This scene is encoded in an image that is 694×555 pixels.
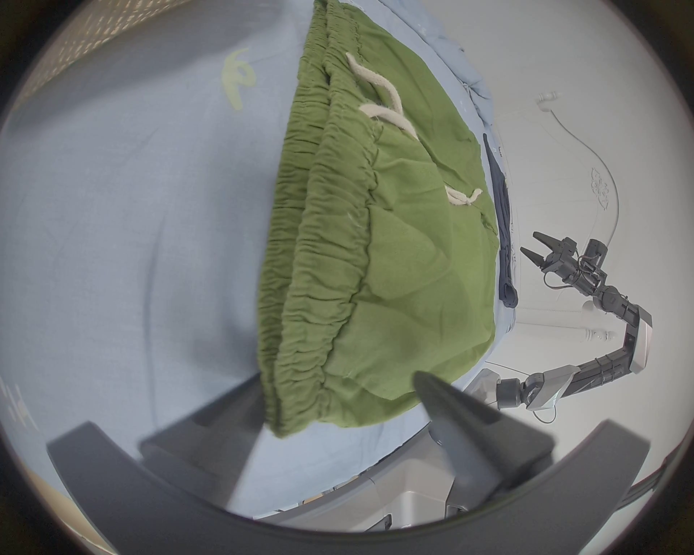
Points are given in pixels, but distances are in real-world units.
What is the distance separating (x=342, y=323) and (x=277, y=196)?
66 mm

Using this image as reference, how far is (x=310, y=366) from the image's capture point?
8.1cm

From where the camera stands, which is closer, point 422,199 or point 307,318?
point 307,318

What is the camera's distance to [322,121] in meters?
0.079

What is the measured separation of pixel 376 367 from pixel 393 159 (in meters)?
0.120

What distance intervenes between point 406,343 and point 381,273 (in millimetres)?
50

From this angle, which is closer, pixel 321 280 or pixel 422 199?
pixel 321 280

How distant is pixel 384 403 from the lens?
0.393 ft

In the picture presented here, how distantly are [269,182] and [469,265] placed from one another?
0.239 metres

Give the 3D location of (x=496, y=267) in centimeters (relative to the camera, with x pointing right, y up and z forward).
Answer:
(42.1, 2.9, 44.1)

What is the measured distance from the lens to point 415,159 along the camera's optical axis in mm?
104

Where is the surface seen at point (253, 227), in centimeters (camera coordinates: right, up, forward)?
(-4.3, 2.3, 8.0)

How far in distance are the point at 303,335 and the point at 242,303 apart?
0.107 feet

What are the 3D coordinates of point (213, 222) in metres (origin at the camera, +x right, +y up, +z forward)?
(-0.058, 0.024, 0.069)

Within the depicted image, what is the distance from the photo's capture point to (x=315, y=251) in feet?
0.240

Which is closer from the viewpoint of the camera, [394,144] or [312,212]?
[312,212]

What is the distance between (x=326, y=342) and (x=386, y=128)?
0.120 metres

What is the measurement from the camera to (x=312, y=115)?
78 mm

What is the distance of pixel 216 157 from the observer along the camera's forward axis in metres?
0.066

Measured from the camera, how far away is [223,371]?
7.1 centimetres

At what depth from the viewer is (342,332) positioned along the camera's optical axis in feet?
0.275
